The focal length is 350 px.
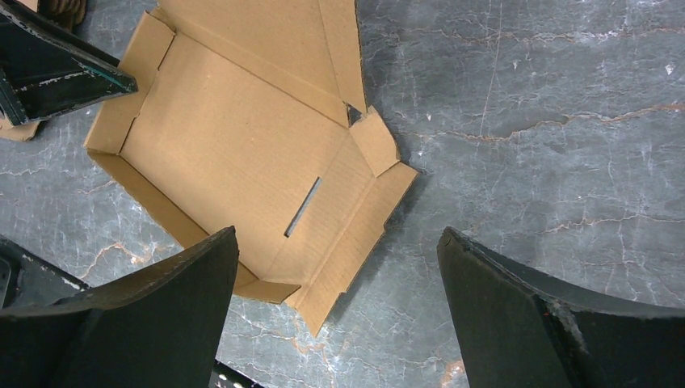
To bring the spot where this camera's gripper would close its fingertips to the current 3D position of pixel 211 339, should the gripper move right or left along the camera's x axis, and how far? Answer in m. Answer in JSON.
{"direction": "left", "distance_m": 0.042}

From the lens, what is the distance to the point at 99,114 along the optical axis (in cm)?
29.5

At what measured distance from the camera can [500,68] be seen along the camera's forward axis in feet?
0.688

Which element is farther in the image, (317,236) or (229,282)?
(317,236)

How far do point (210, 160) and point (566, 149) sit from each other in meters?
0.250

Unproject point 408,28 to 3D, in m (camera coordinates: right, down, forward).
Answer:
(0.045, -0.111, 0.232)

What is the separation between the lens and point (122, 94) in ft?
0.933

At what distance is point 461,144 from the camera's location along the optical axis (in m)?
0.215

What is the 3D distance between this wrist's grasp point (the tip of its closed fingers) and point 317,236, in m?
0.098

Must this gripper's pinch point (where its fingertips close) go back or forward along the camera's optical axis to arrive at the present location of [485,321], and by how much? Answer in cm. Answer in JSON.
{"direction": "back", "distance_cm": 4.9}

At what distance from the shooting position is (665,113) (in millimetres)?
179

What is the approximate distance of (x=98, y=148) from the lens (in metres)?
0.307

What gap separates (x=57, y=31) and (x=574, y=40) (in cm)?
36.2

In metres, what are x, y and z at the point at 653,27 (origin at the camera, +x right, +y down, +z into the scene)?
(0.165, -0.088, 0.183)

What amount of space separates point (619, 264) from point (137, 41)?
1.220 ft

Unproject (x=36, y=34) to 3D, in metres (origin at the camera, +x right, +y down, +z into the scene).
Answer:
(-0.200, -0.106, 0.228)

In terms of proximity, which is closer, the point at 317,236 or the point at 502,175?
the point at 502,175

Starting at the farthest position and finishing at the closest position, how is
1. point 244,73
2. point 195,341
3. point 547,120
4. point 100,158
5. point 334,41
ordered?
point 100,158 → point 244,73 → point 547,120 → point 334,41 → point 195,341

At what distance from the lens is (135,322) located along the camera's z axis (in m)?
0.075

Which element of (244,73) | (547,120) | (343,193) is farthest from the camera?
(244,73)

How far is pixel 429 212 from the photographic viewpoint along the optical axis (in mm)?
220

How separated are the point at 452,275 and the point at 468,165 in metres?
0.103

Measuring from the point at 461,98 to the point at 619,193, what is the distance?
100mm

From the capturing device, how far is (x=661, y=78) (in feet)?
0.592

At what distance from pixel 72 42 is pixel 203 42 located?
10.2cm

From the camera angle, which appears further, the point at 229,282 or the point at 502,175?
the point at 502,175

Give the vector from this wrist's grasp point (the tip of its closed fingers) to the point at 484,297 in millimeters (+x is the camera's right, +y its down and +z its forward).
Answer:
(43, 13, -48)
